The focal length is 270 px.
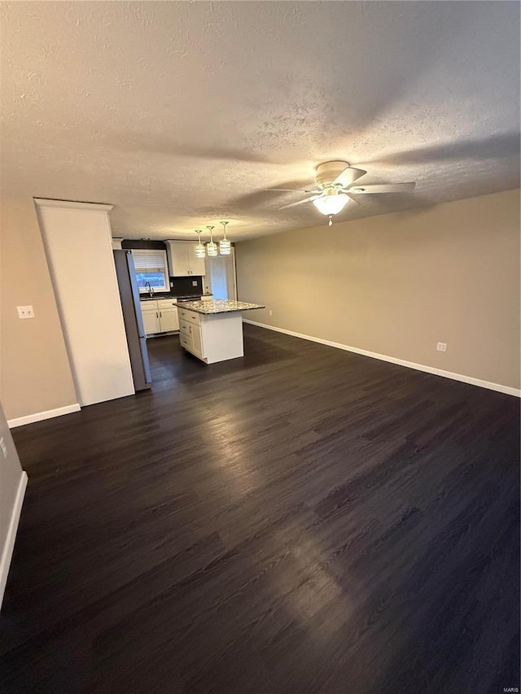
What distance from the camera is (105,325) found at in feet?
10.6

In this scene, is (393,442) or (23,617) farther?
(393,442)

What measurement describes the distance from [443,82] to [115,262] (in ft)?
10.7

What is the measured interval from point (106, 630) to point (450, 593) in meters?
1.59

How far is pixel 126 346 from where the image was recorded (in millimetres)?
3400

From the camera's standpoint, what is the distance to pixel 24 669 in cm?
109

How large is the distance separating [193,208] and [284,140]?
193 centimetres

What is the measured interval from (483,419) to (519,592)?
175 cm

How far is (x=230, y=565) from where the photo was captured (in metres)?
1.45

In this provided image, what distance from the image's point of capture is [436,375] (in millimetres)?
3744

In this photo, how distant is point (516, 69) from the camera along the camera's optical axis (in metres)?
1.11

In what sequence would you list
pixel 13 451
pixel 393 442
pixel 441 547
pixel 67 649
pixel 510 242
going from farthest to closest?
1. pixel 510 242
2. pixel 393 442
3. pixel 13 451
4. pixel 441 547
5. pixel 67 649

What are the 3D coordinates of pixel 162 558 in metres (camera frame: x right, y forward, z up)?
(-0.54, 1.50, -1.16)

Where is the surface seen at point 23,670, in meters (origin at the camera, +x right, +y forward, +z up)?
(-0.94, 1.08, -1.29)

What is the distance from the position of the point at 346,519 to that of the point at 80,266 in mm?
3393

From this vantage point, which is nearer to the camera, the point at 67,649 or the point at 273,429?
the point at 67,649

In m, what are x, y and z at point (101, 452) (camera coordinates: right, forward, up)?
(-1.40, 2.41, -0.93)

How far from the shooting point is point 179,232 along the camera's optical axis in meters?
5.16

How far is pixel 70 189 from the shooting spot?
234cm

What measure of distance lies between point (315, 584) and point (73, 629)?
111 cm

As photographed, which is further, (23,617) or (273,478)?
(273,478)

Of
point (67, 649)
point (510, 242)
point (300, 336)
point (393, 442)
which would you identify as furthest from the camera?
point (300, 336)

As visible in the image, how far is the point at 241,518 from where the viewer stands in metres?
1.72
